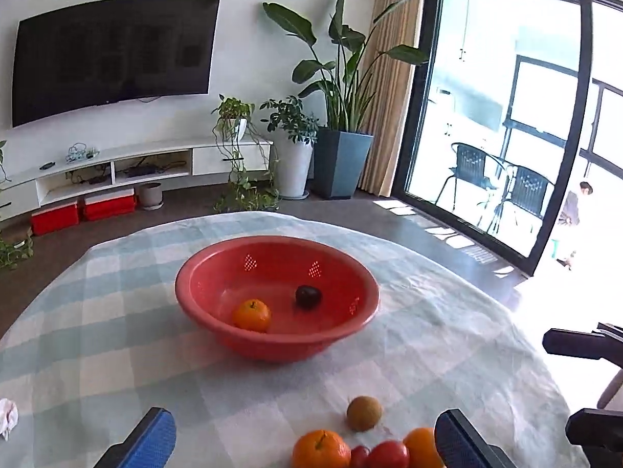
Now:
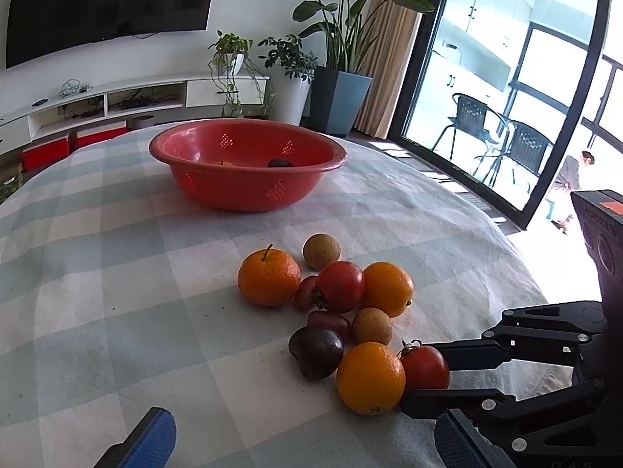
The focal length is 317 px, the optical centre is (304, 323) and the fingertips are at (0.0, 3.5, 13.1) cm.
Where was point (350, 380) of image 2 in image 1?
out of view
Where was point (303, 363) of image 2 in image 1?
out of view
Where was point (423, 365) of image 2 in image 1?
out of view
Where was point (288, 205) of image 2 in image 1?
[325, 349]
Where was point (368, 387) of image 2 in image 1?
out of view
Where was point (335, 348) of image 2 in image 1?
out of view
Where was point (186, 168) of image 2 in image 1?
[224, 334]
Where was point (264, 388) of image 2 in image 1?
out of view
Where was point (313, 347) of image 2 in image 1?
out of view
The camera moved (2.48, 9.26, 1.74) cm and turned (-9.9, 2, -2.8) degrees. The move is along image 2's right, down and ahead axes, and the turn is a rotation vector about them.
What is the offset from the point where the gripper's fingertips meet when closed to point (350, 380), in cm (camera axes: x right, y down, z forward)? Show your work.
Match in image 1: out of view, so can't triangulate
Depth by eye ≈ 16.8 cm
Right of the camera = (x - centre x) × depth / focal length = (350 - 304) × 16.8 / 317 = 2.4 cm
Down from the camera = (y - centre y) × depth / focal length = (380 - 323) × 16.8 / 317 = 3.0 cm
From the fingertips = (right, down, depth) - fingertips = (2.4, 3.0, 16.8) - (0.0, 3.5, 13.1) = (2.4, -0.5, 3.7) cm
Is that point where the fingertips would close? no
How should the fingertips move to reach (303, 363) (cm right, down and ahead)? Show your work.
Match in image 1: out of view, so can't triangulate
Depth by eye ≈ 18.2 cm
Right of the camera = (x - centre x) × depth / focal length = (303 - 304) × 18.2 / 317 = -0.1 cm
Down from the camera = (y - centre y) × depth / focal length = (363 - 323) × 18.2 / 317 = 2.3 cm
From the fingertips = (right, down, depth) - fingertips = (-0.1, 2.3, 18.2) - (0.0, 3.5, 13.1) = (-0.1, -1.2, 5.1) cm
Is that point where the fingertips would close? no
